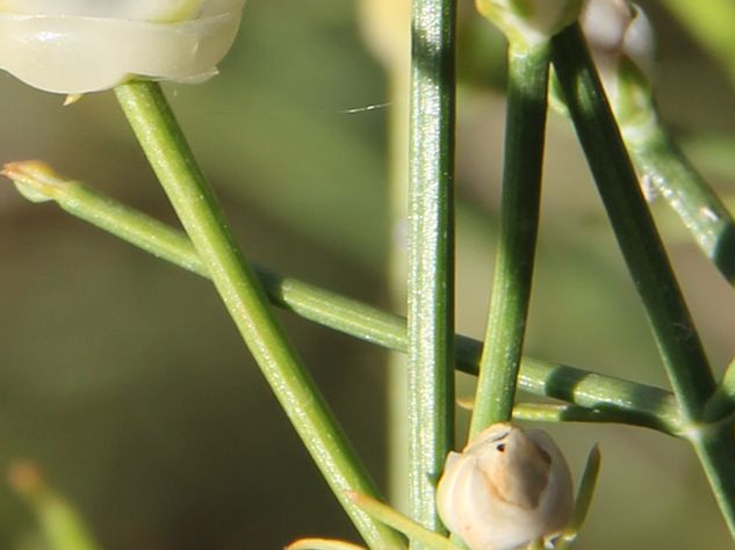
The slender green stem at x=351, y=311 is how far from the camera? 0.06m
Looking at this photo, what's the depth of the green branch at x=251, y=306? 0.06m
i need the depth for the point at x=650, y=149 0.06m
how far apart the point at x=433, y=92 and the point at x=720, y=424 0.01m
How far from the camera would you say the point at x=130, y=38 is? 0.06m
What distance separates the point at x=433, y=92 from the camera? 0.06m
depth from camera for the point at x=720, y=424 0.06m
